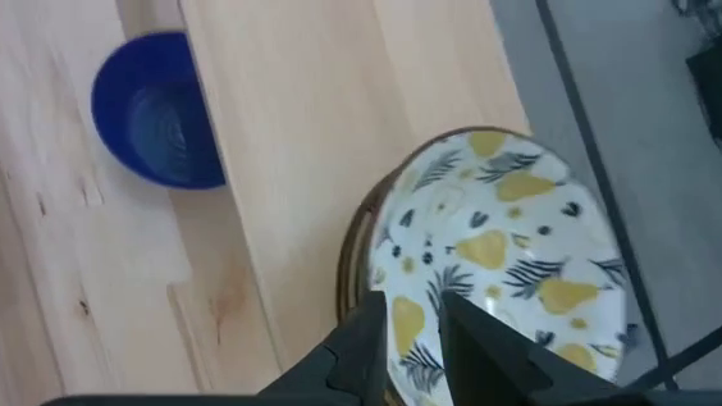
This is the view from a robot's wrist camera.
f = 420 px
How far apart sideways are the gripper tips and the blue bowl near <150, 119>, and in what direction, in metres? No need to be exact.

left by 0.18

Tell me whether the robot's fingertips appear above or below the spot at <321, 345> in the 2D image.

above

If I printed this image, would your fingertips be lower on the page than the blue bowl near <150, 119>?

yes

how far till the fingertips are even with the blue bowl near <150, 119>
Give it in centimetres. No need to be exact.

23

